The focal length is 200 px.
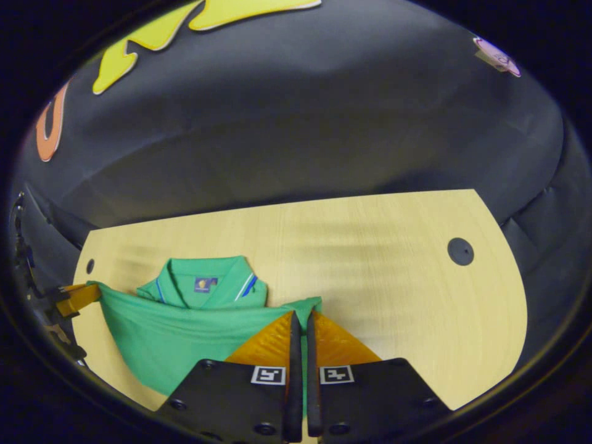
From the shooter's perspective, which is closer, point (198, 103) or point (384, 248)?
point (198, 103)

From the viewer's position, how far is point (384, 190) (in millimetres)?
337

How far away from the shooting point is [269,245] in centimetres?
29.9

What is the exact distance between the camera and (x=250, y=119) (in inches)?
8.39

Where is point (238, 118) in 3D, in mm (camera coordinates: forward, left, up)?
(211, 73, 150)

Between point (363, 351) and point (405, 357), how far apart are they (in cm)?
16.4

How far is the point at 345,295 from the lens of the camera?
229 mm

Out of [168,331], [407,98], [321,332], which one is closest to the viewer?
[321,332]

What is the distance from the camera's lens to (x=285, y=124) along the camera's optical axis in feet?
0.732

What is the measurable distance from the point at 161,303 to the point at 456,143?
567 millimetres

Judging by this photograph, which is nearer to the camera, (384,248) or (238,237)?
(384,248)

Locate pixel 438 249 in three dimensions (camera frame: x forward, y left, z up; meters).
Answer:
(0.247, -0.224, -0.047)

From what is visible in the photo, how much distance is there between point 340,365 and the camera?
0.218 feet

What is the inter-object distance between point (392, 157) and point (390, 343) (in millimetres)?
300

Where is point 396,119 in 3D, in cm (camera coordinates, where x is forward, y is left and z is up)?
(20.8, -13.6, 16.0)

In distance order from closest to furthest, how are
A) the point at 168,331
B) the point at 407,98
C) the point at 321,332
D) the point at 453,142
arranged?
1. the point at 321,332
2. the point at 407,98
3. the point at 168,331
4. the point at 453,142

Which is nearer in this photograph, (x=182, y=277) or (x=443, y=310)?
(x=443, y=310)

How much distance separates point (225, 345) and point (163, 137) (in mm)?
333

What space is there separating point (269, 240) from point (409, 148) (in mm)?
279

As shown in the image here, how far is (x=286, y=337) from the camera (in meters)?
0.095

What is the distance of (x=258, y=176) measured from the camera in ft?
0.986

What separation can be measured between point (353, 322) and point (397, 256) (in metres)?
0.125

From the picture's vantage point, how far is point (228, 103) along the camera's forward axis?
190mm
